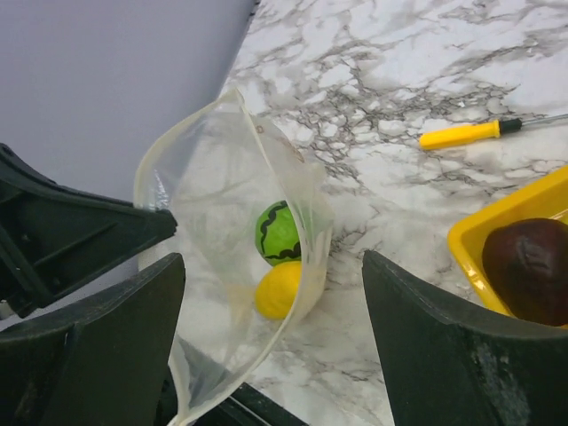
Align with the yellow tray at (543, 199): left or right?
right
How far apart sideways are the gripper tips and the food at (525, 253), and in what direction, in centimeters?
18.5 right
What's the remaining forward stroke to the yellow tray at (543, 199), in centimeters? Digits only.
10.8
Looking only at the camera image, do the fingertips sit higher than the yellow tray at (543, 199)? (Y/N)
N
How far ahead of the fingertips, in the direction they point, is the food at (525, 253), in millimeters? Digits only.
61
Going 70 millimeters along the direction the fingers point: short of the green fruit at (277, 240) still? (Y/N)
Y
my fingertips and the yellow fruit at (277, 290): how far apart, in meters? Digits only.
0.218
